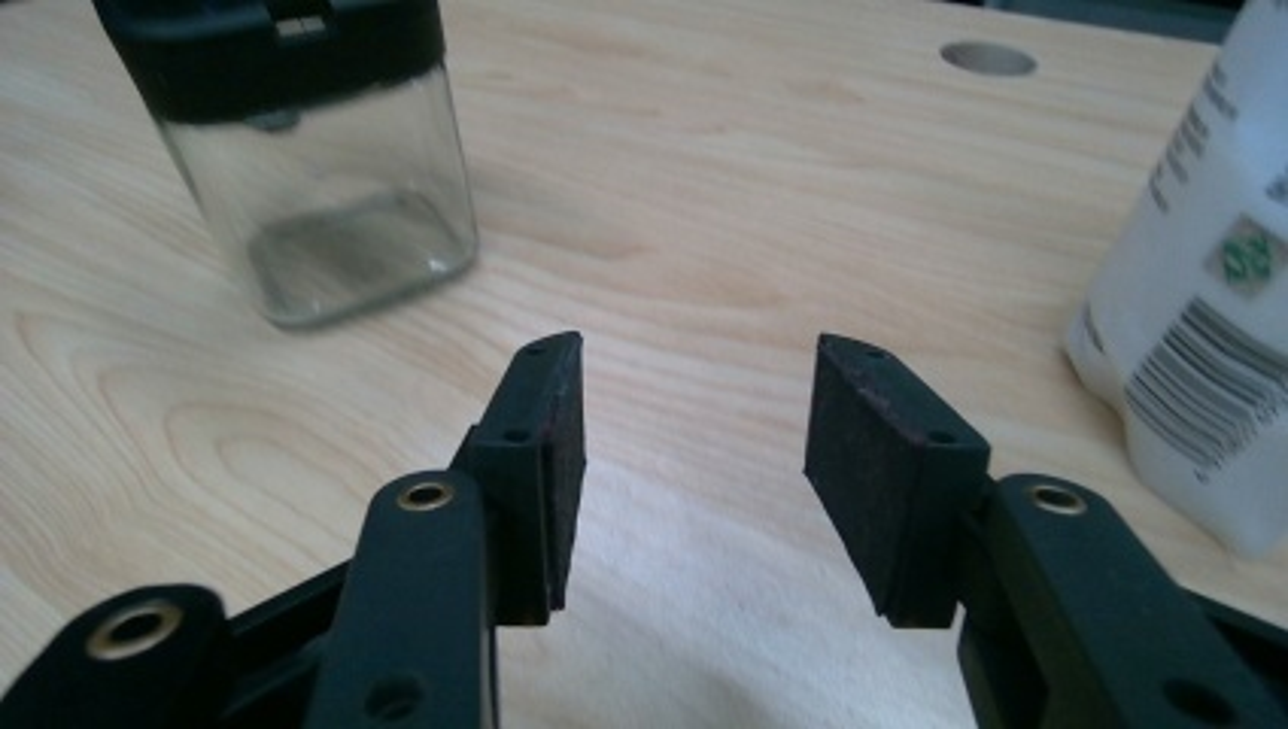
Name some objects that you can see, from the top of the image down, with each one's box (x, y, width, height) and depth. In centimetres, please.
- white plastic bottle: [1066, 0, 222, 556], 14.3 cm
- glass jar with black lid: [94, 0, 383, 328], 16.6 cm

